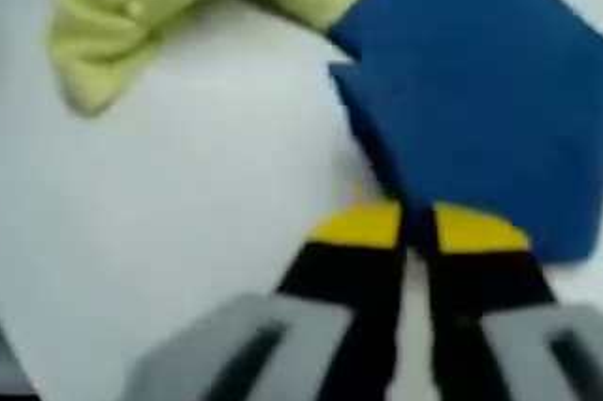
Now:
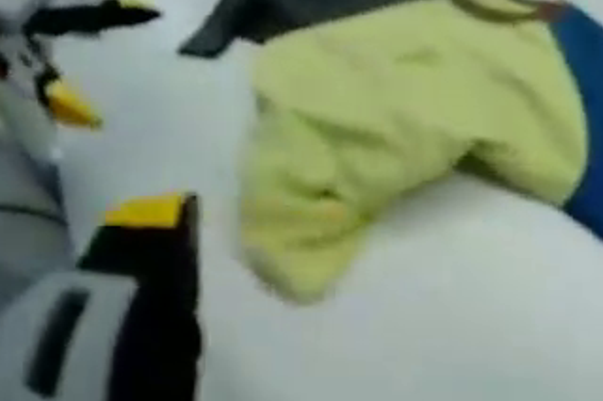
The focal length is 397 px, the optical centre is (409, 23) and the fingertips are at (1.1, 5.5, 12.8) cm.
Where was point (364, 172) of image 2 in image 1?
out of view
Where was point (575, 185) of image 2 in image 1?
[342, 14]
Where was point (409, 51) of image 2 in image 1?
out of view
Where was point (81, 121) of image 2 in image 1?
out of view
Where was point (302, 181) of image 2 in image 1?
out of view
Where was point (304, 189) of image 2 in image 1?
[99, 3]
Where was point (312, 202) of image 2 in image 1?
[104, 16]
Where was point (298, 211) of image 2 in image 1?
[91, 24]
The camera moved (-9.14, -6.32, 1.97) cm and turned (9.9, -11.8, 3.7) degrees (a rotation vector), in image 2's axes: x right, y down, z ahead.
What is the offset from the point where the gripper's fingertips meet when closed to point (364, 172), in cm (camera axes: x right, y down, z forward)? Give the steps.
In image 1: out of view, so can't triangulate
Estimated depth ≈ 22.2 cm
Right of the camera ≈ -2.6 cm
Down from the camera ≈ 8.8 cm
From the fingertips = (right, down, depth) - fingertips = (-2.6, 8.8, 22.2) - (1.1, 5.5, 12.8) = (-3.7, 3.3, 9.4) cm
Between the fingers? no
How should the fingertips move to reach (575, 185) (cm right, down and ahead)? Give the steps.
In image 1: (342, 14)
Lens distortion: too large to triangulate
Estimated depth ≈ 21.4 cm
Right of the camera ≈ 10.2 cm
Down from the camera ≈ 9.9 cm
From the fingertips = (right, down, depth) - fingertips = (10.2, 9.9, 21.4) - (1.1, 5.5, 12.8) = (9.1, 4.4, 8.6) cm
Between the fingers? no
